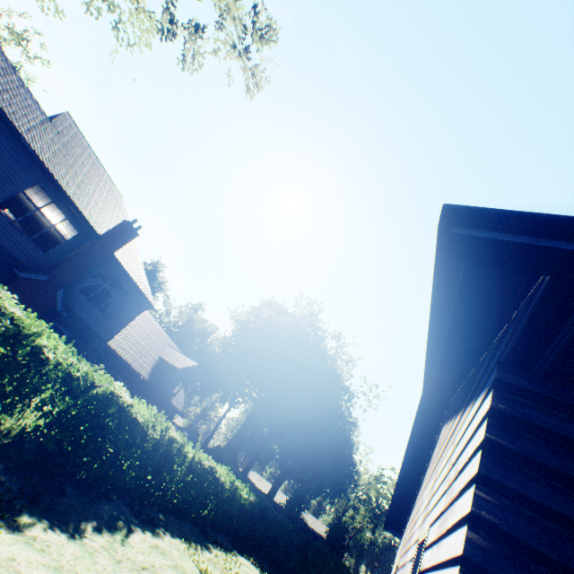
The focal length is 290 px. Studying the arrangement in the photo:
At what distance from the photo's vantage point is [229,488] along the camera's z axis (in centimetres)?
1540

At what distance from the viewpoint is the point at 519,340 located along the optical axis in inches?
82.4

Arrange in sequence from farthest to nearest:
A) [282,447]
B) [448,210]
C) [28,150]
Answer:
[282,447]
[28,150]
[448,210]

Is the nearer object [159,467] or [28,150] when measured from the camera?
[159,467]

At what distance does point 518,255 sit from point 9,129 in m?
17.8

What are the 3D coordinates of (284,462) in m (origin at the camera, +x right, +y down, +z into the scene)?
(-0.47, 36.85, 60.31)

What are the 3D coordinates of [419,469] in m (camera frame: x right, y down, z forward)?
(3.82, 5.28, 8.30)

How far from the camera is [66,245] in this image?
14.7 metres

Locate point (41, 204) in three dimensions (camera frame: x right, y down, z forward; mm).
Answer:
(-14476, -4896, 16938)

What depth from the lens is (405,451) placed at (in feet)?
27.3

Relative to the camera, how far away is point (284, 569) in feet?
58.3

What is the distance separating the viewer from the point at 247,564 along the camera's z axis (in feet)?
44.2

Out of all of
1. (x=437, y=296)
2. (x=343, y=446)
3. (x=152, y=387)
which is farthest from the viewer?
(x=343, y=446)

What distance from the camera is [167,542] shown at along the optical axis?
8672 mm

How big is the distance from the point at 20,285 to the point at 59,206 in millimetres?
4118

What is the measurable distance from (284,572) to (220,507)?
297 inches

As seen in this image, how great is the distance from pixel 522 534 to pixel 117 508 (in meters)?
10.3

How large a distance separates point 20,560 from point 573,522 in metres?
6.92

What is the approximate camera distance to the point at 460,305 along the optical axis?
2.54m

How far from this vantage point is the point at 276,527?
1939 cm

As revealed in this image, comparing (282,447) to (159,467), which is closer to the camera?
(159,467)

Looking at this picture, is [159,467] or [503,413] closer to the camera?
[503,413]

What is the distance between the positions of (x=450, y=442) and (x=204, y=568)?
10.6m
